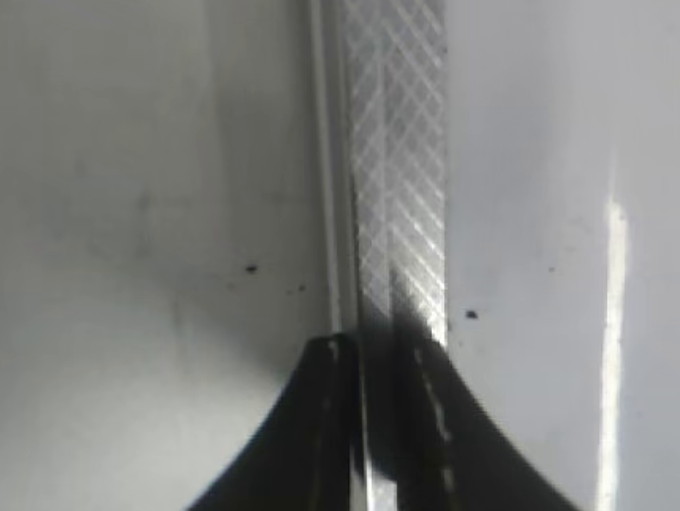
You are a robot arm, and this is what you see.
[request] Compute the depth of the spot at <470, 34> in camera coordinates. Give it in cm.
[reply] approximately 11.0 cm
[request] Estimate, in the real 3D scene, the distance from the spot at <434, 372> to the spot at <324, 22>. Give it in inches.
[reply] approximately 1.9 in
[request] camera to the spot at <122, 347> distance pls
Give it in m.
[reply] approximately 0.116 m
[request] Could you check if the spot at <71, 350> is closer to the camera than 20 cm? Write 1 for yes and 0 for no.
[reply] 1
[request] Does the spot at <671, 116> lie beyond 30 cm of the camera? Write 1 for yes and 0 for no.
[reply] 0
